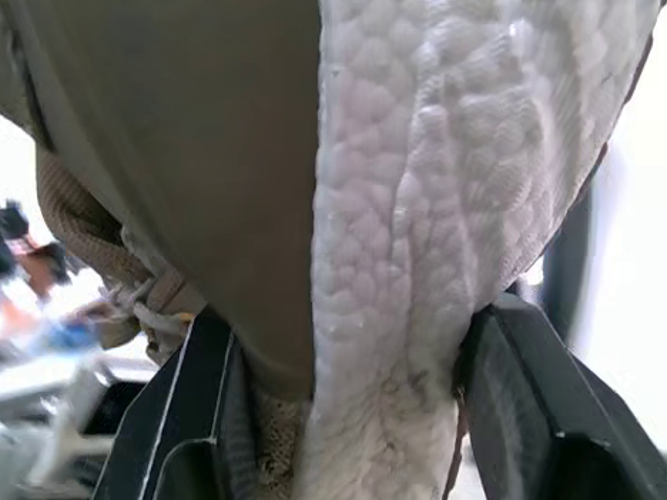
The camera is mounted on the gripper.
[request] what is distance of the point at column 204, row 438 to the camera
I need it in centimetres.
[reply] 6.3 centimetres
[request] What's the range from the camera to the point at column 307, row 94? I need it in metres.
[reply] 0.063 metres
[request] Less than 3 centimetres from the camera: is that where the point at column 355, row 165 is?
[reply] nope
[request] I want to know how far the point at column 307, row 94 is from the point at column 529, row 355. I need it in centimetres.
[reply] 4.3 centimetres
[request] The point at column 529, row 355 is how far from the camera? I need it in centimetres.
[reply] 7.3 centimetres
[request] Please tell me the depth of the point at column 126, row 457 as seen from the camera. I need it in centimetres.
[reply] 6.3 centimetres
